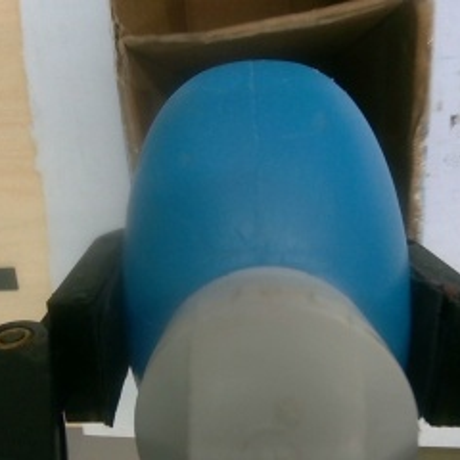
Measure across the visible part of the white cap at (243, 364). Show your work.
Actual size ~ 3.3 cm
Opposite edges: (148, 364), (397, 364)
Apparent size = 397 - 148 = 249 px
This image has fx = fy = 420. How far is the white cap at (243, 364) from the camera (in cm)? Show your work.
Distance from the camera = focal length * actual size / apparent size = 420 * 3.3 / 249 = 5.6 cm
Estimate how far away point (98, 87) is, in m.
0.319
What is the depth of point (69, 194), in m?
0.343
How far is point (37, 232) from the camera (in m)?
0.363
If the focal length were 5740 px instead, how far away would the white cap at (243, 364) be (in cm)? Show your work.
Distance from the camera = focal length * actual size / apparent size = 5740 * 3.3 / 249 = 76.1 cm
